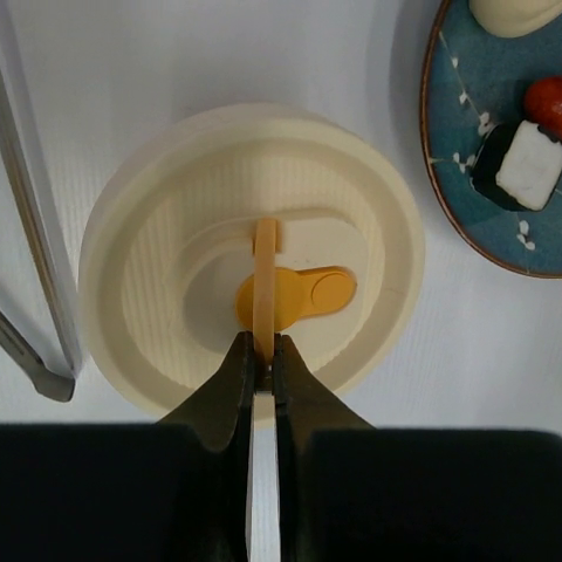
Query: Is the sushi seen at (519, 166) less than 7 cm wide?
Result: Yes
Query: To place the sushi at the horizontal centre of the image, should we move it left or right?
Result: Left
